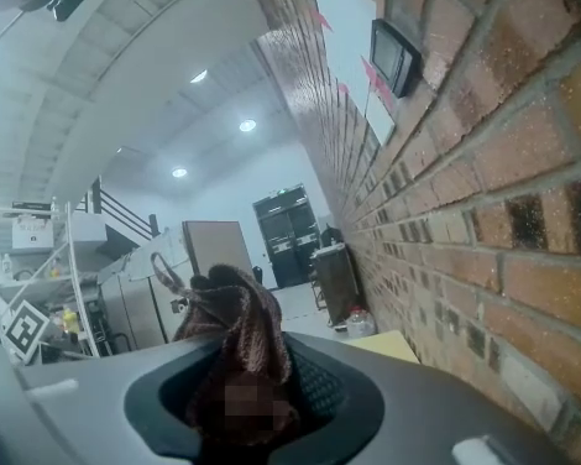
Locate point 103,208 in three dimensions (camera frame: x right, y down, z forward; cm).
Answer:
(-424.3, -61.9, 299.4)

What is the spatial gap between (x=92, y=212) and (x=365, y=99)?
5159mm

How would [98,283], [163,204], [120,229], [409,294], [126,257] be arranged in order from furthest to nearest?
[163,204] → [120,229] → [98,283] → [126,257] → [409,294]

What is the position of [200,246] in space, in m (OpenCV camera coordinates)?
(-0.945, 0.148, 1.823)

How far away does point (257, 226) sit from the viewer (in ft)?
17.95

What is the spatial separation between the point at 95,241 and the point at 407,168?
4.91 m

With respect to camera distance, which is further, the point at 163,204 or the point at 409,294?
the point at 163,204

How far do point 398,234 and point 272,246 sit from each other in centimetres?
510.0

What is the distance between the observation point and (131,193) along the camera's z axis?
13.477 ft

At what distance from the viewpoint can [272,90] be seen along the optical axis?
14.915ft

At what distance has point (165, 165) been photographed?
5.09 m

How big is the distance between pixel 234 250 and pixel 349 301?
155.5 centimetres

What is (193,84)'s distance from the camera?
11.345ft

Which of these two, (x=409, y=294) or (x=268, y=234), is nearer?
(x=409, y=294)

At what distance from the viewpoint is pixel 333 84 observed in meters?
0.51

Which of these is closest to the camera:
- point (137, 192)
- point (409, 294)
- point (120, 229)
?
point (409, 294)

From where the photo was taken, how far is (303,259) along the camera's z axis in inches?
209.40

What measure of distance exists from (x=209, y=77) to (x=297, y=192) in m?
3.79

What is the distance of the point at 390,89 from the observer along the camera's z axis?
0.826 feet

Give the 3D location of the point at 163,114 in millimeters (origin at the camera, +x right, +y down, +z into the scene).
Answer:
(-3197, -3197, 3762)

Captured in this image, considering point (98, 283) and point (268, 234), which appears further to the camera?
point (268, 234)

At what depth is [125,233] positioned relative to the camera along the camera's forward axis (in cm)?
338.5

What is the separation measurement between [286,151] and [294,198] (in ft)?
4.73
